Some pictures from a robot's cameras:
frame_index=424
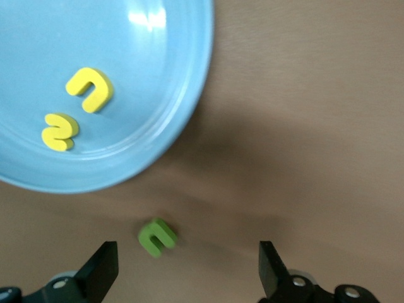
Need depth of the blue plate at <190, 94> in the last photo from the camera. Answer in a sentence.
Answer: I'd say 13.5 cm.
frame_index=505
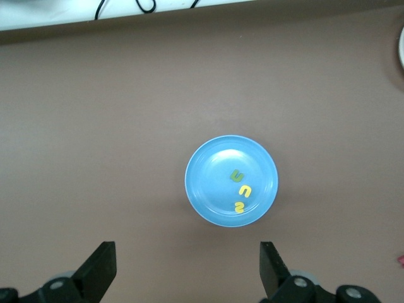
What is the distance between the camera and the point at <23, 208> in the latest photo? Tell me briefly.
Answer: 59.1 cm or so.
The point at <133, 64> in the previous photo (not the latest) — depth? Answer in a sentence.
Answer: It's 15.1 cm away.
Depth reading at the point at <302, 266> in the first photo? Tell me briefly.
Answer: Maybe 18.9 cm.
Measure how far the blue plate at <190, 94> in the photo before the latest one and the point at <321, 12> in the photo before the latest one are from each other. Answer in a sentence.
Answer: My estimate is 9.1 cm.
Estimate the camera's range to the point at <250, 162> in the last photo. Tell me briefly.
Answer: Somewhere near 53.7 cm.
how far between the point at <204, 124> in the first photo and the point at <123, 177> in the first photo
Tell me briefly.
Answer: Around 6.2 cm, point to point.
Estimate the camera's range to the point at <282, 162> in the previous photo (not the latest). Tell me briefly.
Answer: Approximately 16.7 cm.
